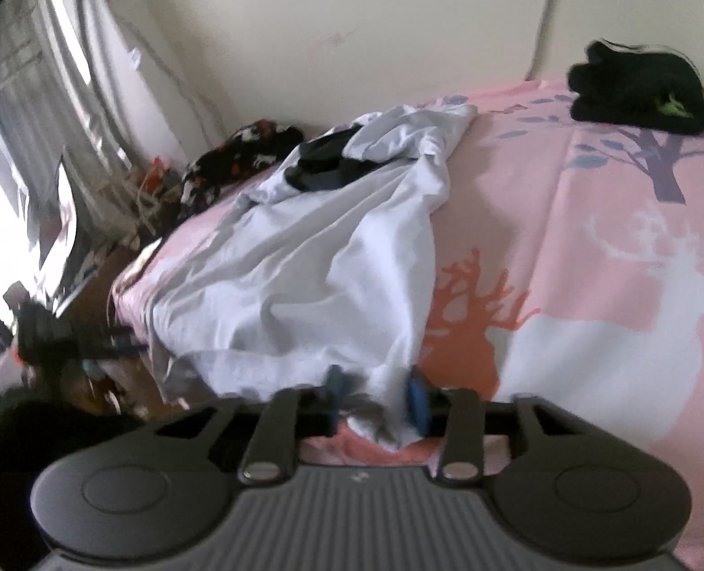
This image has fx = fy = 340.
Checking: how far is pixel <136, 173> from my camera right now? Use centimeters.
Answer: Pixel <136, 173> sits about 101.5 cm away.
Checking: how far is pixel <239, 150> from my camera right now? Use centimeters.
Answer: Pixel <239, 150> sits about 71.8 cm away.
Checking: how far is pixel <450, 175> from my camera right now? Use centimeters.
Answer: Pixel <450, 175> sits about 28.5 cm away.
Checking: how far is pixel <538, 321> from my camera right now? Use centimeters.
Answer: Pixel <538, 321> sits about 13.4 cm away.
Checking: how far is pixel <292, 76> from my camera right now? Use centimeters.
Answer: Pixel <292, 76> sits about 68.9 cm away.
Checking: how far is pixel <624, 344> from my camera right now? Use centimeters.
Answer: Pixel <624, 344> sits about 10.3 cm away.
